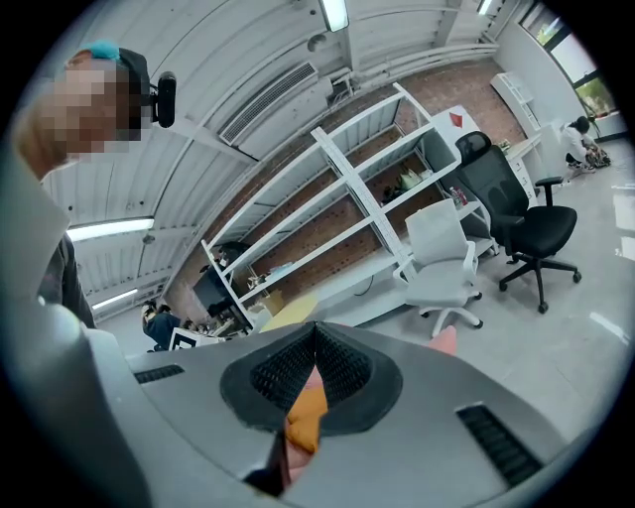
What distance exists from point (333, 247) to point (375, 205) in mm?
986

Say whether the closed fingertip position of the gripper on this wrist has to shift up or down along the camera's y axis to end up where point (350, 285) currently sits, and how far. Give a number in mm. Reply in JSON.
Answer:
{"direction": "down", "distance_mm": 286}

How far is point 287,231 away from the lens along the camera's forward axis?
2.06 metres

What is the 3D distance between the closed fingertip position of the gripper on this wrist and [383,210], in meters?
1.38

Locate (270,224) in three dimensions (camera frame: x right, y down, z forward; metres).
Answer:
(-0.751, -0.431, 2.297)

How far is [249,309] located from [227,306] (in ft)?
2.34

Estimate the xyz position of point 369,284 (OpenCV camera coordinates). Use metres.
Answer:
(0.734, 0.460, 2.038)

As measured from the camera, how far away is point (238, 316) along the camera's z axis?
8.395 ft

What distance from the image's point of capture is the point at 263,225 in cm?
232.8

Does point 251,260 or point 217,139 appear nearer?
point 217,139

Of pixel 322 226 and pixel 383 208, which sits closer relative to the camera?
pixel 383 208

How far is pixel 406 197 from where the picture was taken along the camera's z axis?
47.47 inches

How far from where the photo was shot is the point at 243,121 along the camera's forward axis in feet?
4.18

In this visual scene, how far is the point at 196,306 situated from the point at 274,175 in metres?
3.87

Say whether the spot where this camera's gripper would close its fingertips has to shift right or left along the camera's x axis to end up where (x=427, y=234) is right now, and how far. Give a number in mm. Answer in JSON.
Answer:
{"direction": "right", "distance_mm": 926}

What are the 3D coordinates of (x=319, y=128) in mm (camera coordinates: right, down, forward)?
(22, -1224, 1242)

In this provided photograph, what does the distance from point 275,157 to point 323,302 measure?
2.43 metres

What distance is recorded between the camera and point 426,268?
1168mm

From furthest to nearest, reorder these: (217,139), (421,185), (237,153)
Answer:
(237,153) → (217,139) → (421,185)

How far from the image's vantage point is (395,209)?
1835mm

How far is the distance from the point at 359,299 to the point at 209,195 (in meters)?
3.17

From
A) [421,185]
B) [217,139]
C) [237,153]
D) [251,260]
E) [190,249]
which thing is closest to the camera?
[421,185]

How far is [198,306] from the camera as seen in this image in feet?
10.63

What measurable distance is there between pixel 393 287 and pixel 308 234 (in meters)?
1.36

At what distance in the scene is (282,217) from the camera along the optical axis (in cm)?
223.1

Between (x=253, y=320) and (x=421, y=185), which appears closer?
(x=421, y=185)

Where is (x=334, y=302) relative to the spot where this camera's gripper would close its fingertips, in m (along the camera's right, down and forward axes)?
(0.274, 0.733, 2.160)
